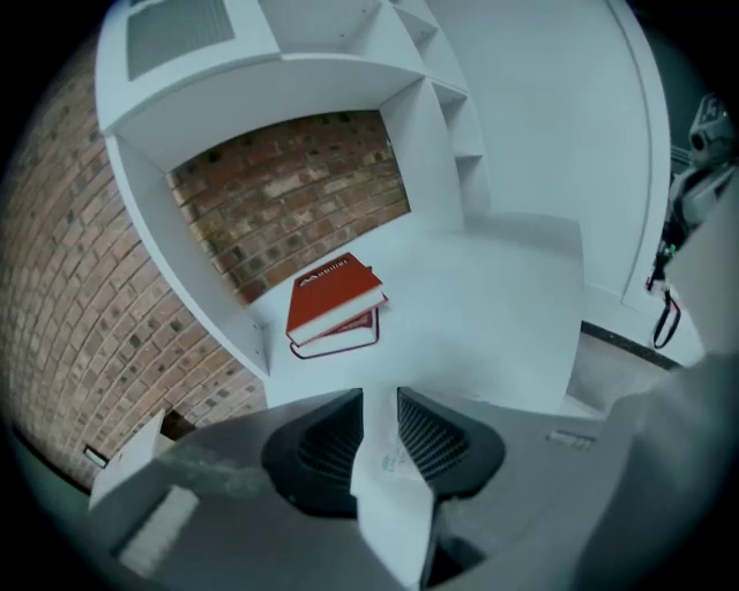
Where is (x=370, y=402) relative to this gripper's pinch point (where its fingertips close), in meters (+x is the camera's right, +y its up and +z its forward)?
(-0.011, -0.081, 0.099)

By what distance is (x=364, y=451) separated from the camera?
0.16 meters

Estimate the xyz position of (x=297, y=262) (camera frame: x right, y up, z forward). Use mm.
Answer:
(-249, 125, 545)

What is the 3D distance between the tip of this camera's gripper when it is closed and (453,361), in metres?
0.15

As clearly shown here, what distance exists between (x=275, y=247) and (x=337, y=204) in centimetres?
25.9

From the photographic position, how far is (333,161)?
0.50 m

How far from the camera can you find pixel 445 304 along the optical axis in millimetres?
305

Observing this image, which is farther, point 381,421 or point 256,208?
point 256,208

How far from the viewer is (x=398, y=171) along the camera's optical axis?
653 millimetres

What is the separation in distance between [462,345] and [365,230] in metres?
0.57

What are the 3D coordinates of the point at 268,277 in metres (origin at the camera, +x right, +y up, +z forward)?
(-0.330, 0.072, 0.505)

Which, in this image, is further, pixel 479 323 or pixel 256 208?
pixel 256 208

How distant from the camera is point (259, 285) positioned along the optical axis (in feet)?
1.62

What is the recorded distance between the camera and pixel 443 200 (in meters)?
0.52

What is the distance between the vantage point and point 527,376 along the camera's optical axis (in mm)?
158

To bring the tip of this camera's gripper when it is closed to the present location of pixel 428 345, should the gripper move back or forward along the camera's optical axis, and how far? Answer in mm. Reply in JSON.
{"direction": "forward", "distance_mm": 139}

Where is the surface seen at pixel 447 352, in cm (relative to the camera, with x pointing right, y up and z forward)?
(10.6, -7.4, 22.9)

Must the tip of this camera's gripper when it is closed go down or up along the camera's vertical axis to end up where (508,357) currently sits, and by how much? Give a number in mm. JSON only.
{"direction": "down", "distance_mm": 21}

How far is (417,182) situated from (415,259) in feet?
1.05

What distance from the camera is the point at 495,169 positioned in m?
0.51

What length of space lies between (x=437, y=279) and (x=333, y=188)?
18.40 inches

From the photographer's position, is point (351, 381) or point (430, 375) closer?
point (430, 375)

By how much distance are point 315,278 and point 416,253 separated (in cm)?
30.2

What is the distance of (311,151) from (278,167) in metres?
0.12

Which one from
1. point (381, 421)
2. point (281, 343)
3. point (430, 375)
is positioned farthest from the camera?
point (281, 343)

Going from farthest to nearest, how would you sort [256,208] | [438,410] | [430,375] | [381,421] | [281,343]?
1. [256,208]
2. [281,343]
3. [430,375]
4. [381,421]
5. [438,410]

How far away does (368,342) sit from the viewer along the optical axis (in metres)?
0.27
